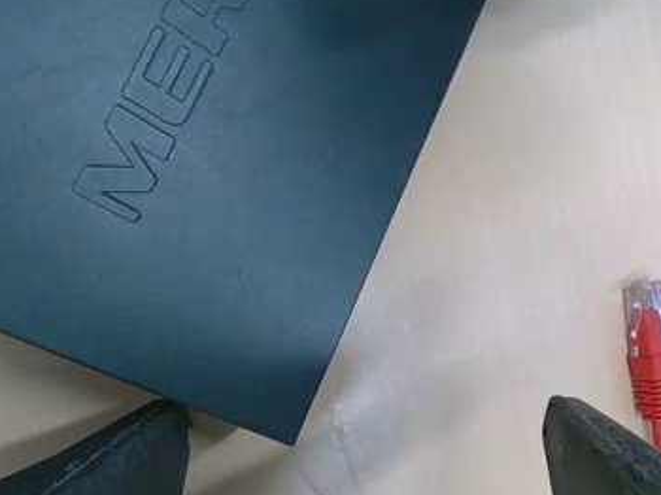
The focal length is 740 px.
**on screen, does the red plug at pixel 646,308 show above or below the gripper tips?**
Above

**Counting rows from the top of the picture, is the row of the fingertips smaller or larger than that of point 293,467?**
Smaller

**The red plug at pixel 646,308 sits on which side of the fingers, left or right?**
Right

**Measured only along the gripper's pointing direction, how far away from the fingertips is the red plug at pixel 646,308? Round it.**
Roughly 6cm

